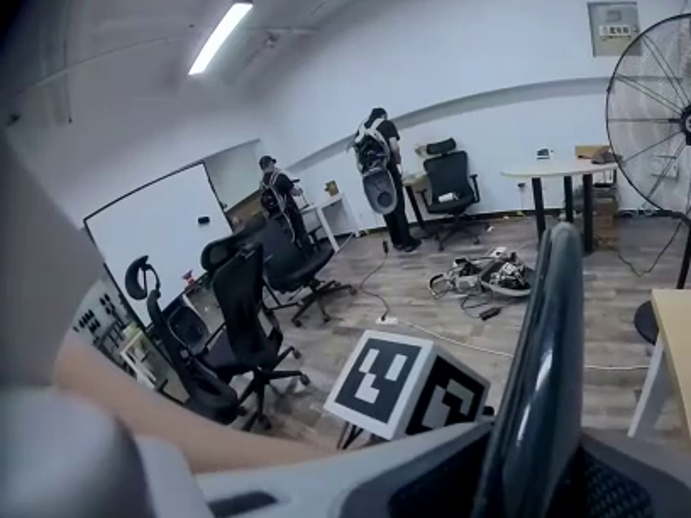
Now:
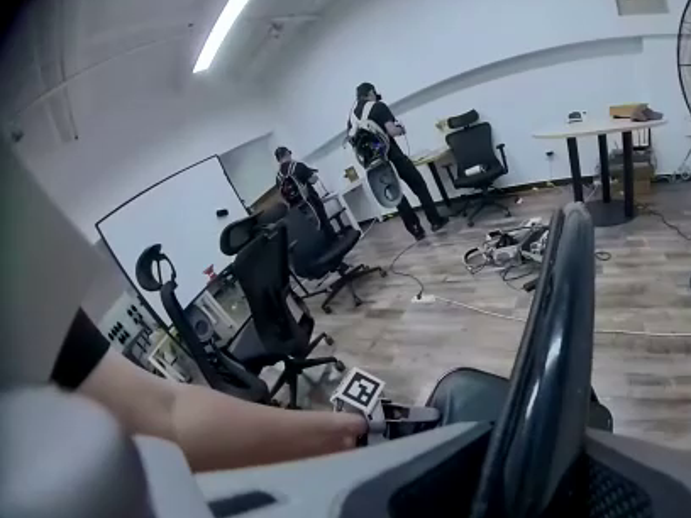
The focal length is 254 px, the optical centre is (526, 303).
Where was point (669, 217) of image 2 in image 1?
[626, 253]
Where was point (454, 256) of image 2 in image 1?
[421, 280]
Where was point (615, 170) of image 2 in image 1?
[579, 205]
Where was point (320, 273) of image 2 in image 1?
[293, 287]
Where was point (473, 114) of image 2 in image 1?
[451, 142]
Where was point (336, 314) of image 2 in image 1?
[305, 328]
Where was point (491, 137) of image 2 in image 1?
[467, 166]
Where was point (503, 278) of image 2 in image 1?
[462, 306]
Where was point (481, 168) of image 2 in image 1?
[454, 195]
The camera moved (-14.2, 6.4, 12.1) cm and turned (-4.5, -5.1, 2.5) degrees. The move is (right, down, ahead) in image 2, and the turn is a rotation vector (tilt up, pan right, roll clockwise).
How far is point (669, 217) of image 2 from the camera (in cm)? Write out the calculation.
In image 1: (626, 253)
Lens distortion: too large to triangulate
Estimated depth ≈ 186.9 cm
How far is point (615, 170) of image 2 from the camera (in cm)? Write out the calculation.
In image 1: (579, 205)
Lens distortion: too large to triangulate
Estimated depth ≈ 235.4 cm
